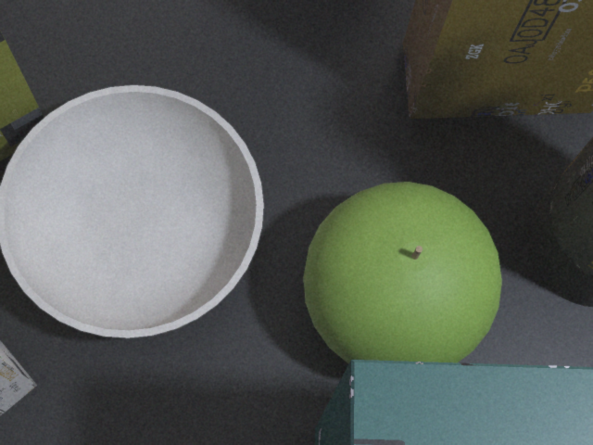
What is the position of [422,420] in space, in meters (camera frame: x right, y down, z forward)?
(0.033, 0.052, 0.270)

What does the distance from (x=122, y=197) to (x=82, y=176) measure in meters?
0.021

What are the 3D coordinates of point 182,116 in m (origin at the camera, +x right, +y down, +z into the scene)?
(-0.050, -0.047, 0.455)

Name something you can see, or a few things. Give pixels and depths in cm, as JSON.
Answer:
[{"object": "bowl", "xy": [130, 211], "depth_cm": 46.2}]

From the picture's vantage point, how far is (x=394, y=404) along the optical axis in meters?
0.271

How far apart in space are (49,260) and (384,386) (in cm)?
21.8

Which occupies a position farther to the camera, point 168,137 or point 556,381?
point 168,137

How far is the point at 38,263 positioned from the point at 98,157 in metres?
0.057

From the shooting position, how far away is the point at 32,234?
17.51 inches

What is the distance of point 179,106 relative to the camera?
1.477 ft

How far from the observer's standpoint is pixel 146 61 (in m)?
0.488

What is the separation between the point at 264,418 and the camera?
1.446 feet

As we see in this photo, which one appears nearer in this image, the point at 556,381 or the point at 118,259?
the point at 556,381

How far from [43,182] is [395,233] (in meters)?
0.162

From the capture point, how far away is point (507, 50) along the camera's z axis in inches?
16.53

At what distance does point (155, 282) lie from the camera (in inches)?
17.81

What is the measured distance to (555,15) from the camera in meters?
0.393

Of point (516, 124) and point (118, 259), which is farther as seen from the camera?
point (516, 124)
